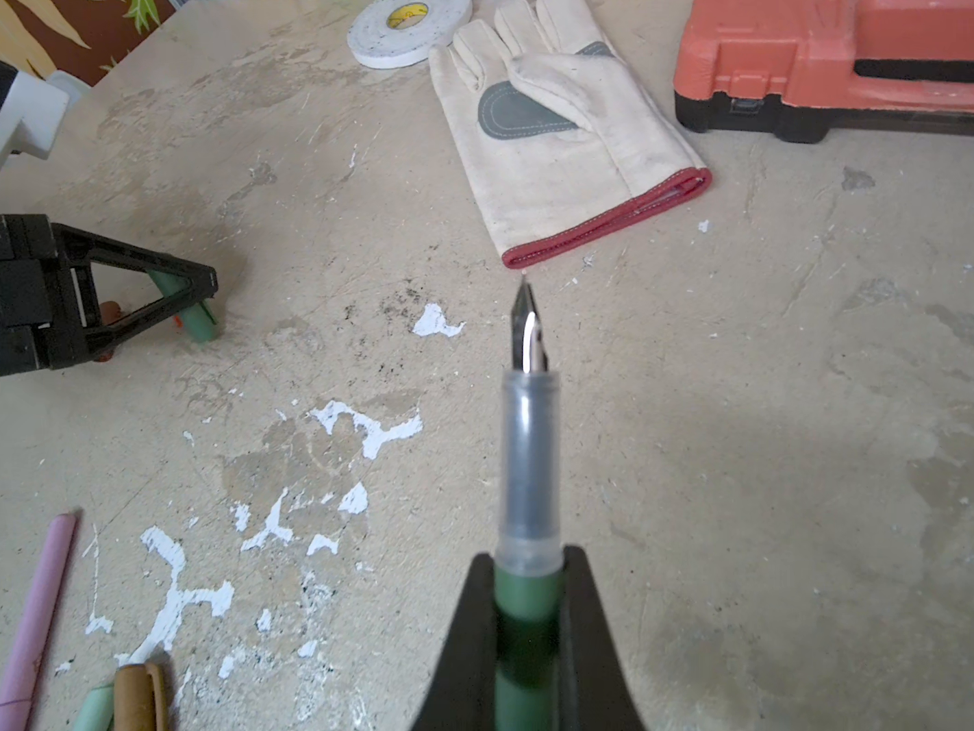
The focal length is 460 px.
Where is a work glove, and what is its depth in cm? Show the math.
Position in the image: (562, 145)
Edges: (460, 157), (640, 83)
Apparent size = √((640 − 460)² + (157 − 83)²) = 195 px
Real size ≈ 12.7 cm
Distance from the camera = focal length × real size / apparent size = 460 × 12.7 / 195 = 30.0 cm
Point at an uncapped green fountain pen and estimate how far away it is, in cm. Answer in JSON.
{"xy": [527, 473], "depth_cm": 8.2}
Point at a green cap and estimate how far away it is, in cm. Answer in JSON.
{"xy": [197, 326], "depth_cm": 29.1}
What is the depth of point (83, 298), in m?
0.236
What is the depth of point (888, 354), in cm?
20.8
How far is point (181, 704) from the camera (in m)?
0.202
